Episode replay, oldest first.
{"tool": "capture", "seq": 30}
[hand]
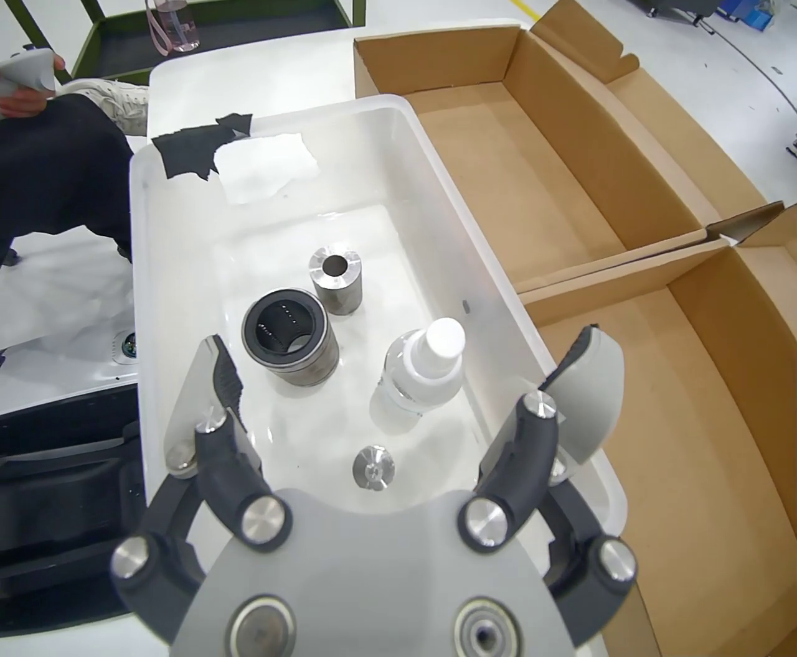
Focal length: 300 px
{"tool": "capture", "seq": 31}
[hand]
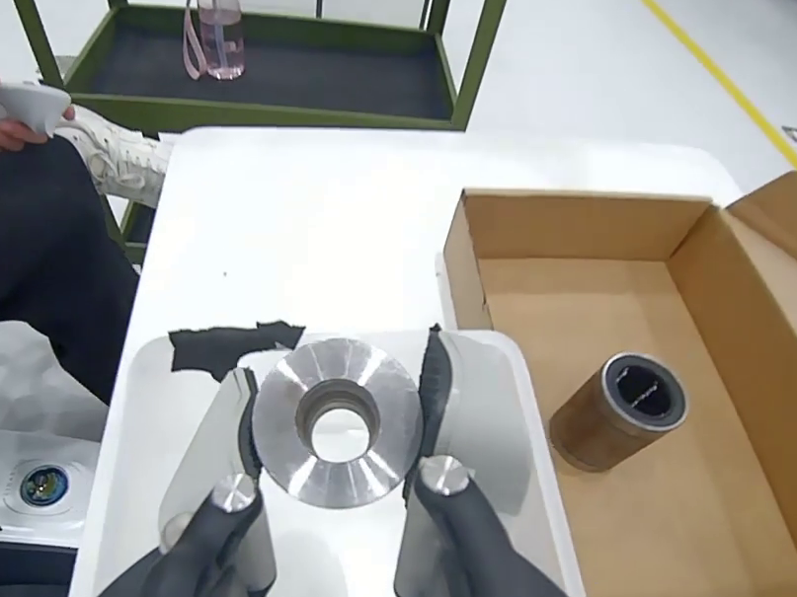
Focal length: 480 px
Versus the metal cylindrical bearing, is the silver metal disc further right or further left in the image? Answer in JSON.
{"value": "left"}

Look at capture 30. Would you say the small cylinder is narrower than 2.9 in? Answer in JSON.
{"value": true}

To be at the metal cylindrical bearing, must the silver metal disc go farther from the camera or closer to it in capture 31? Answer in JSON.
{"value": "farther"}

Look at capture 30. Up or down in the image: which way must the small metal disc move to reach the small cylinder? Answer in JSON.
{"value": "up"}

